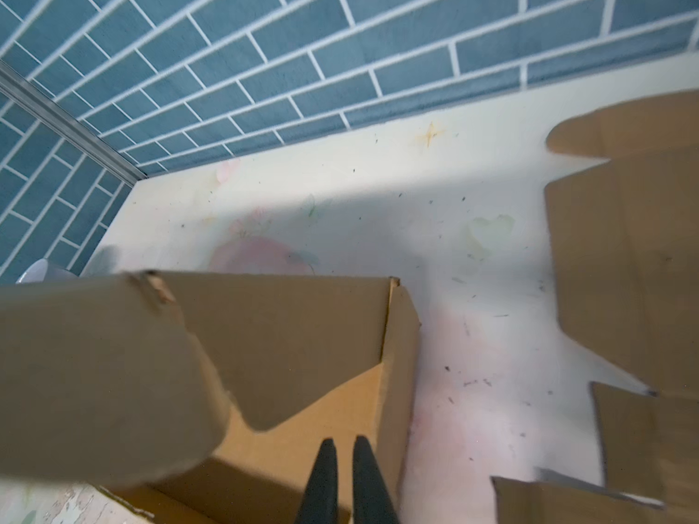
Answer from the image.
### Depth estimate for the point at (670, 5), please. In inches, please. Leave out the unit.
10.5

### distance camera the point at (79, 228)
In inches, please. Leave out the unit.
25.4

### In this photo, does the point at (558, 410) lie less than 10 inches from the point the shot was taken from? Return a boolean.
True

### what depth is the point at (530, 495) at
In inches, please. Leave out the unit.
6.8

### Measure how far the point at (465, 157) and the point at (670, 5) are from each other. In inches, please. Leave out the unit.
7.1

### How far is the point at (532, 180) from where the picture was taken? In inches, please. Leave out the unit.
10.6

